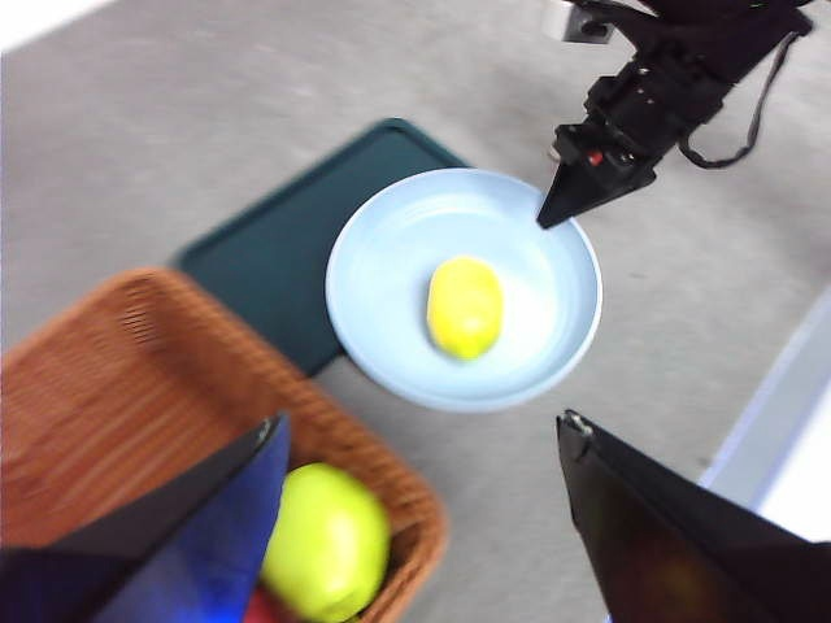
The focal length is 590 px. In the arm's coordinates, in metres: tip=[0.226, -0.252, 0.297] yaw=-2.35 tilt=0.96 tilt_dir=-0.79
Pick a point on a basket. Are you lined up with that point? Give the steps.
Basket: at (116, 378)
Going straight down, the gripper lands at: (423, 615)
Error right in the picture ≈ -0.224 m
Error up in the picture ≈ 0.154 m
Picture right, in the arm's axes = (cos(yaw), sin(yaw)) = (cos(-2.35), sin(-2.35)) = (-0.703, -0.711)
Picture up, in the arm's axes = (-sin(yaw), cos(yaw)) = (0.711, -0.703)
Move = error right * picture right + error up * picture up = -0.224 * (-0.703, -0.711) + 0.154 * (0.711, -0.703) = (0.267, 0.051) m
Goal = tip + move = (0.226, -0.252) + (0.267, 0.051) = (0.493, -0.201) m
Length of the move = sqrt(0.267^2 + 0.051^2) = 0.272 m
Lined up (within 0.02 m)? 0.272 >= 0.02, so no
